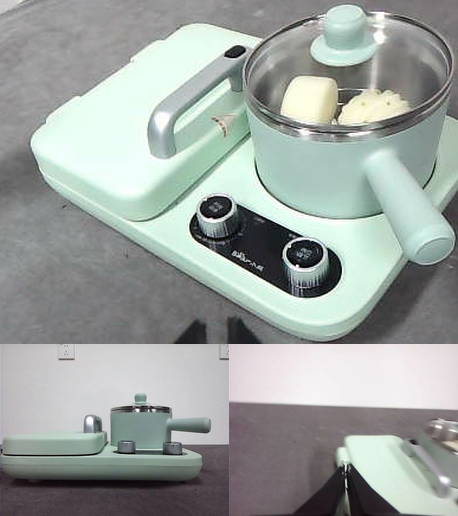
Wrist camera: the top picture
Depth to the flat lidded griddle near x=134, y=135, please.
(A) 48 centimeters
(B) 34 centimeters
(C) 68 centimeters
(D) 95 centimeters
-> A
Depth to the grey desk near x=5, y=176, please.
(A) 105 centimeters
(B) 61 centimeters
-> B
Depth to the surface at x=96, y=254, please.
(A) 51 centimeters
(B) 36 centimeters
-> A
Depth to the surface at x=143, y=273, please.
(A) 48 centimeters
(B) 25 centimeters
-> A
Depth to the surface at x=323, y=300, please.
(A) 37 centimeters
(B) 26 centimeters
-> A
